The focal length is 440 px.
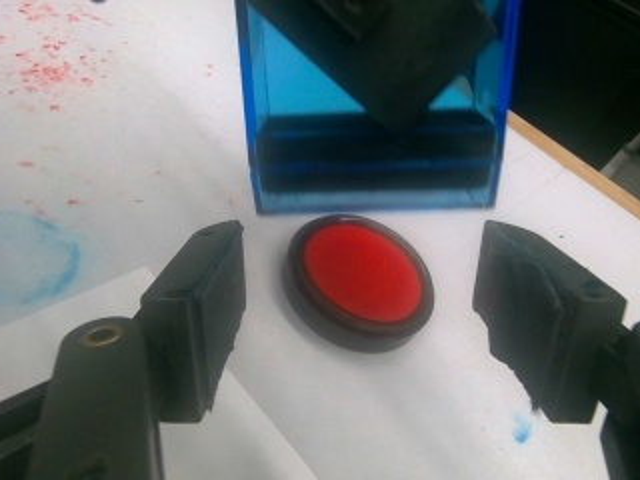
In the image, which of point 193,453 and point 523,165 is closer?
point 193,453

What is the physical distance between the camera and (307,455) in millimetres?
142

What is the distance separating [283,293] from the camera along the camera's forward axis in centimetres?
18.4

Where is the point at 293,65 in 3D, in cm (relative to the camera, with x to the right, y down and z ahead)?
(-0.5, -3.5, 8.7)

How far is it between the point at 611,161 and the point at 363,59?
5.480ft

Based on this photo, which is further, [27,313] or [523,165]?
[523,165]

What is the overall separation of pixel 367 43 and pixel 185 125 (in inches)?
7.69

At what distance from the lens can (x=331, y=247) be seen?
0.195 metres

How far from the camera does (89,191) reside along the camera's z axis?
189mm

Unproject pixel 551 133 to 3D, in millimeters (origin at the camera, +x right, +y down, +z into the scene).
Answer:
(833, -385, 1545)

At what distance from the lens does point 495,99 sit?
0.088m

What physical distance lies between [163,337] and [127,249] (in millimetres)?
117

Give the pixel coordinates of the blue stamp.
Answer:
(371,181)

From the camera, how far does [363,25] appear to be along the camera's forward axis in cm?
6.7

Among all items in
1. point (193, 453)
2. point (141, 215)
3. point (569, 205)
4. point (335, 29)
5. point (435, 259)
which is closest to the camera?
point (335, 29)

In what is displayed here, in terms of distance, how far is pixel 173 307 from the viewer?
0.228 ft

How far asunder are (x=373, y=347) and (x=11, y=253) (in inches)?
5.54

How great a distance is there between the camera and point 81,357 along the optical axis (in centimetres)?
6.3
